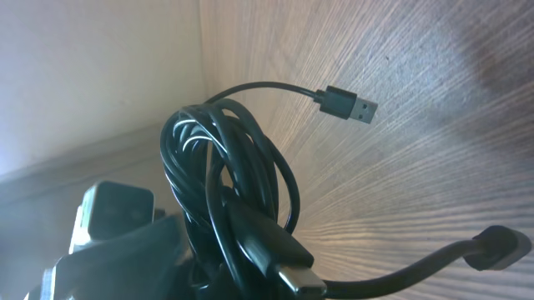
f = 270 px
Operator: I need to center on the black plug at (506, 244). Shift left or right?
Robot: right
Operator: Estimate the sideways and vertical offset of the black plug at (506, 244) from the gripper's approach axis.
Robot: right 12.1 centimeters and down 2.8 centimeters
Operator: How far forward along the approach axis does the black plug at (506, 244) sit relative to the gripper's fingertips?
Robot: 3.1 centimeters
